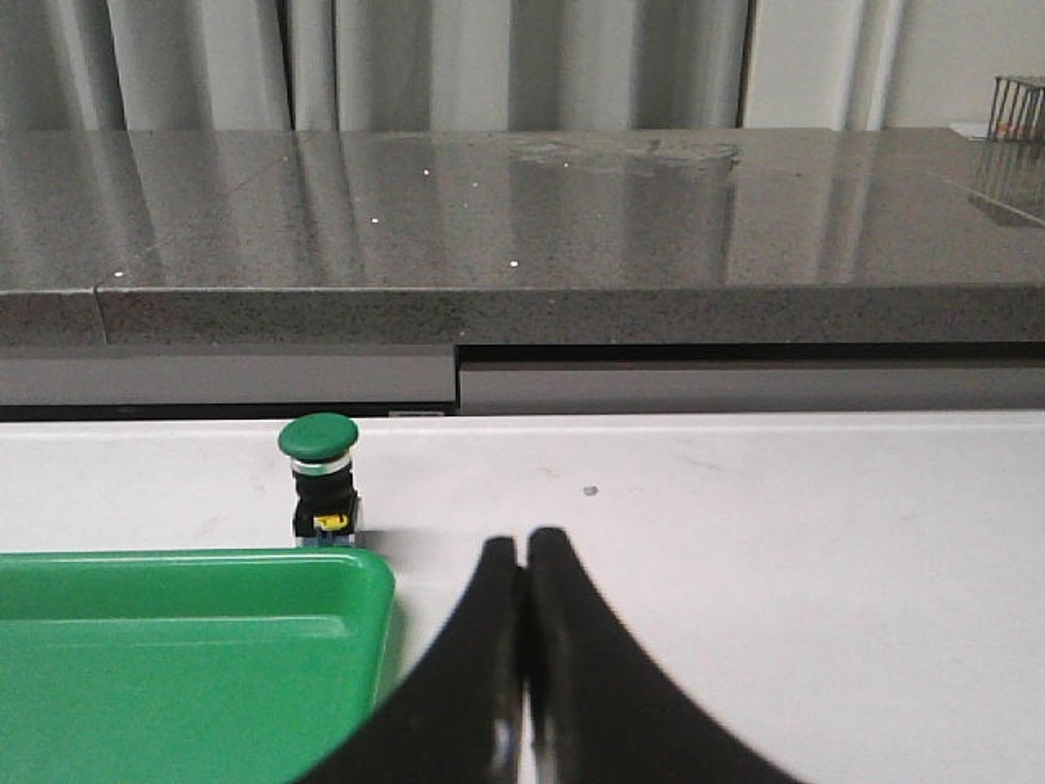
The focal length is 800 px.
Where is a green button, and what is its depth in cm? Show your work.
Position in the image: (317, 436)
Opposite edges: (280, 437), (356, 437)
Apparent size = 356 − 280 = 76 px
True size ≈ 3.7 cm
Depth = focal length × true size / apparent size = 800 × 3.7 / 76 = 38.9 cm
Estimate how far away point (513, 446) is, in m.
0.534
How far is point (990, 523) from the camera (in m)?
0.462
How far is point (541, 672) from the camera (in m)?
0.087
